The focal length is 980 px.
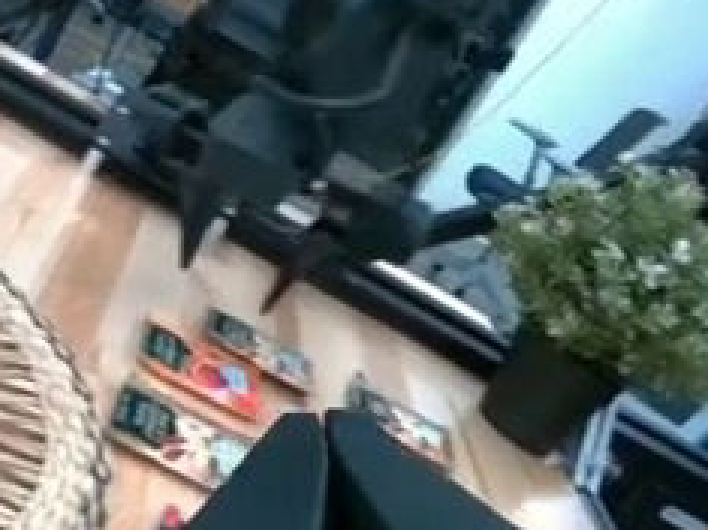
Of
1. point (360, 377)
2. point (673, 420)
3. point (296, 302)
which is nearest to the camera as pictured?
point (360, 377)

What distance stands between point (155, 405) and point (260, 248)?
327 mm

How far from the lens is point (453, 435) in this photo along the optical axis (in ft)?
2.267

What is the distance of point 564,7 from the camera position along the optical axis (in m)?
4.369

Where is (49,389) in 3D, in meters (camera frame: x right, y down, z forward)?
(-0.137, 0.056, 0.426)

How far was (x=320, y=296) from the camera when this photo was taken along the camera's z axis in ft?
2.554

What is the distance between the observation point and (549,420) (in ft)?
2.444

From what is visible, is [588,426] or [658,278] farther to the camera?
[588,426]

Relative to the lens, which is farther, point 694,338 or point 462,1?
point 694,338

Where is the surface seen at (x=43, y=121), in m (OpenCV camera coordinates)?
(-0.239, -0.110, 0.732)

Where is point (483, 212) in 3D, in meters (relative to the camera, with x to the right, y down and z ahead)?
(0.099, -0.041, 0.791)

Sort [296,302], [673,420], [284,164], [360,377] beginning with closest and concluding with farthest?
1. [284,164]
2. [360,377]
3. [296,302]
4. [673,420]

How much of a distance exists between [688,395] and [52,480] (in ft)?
1.621

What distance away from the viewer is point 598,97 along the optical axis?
175.81 inches

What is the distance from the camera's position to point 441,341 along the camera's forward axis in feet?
2.769

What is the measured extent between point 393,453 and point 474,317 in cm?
82.4

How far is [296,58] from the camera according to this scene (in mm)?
490

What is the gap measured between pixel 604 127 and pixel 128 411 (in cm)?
426.5

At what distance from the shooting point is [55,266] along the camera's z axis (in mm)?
548

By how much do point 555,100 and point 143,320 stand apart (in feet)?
13.532

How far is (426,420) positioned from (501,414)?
3.94 inches

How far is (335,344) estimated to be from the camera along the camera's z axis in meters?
0.707

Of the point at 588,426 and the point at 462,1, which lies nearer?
the point at 462,1
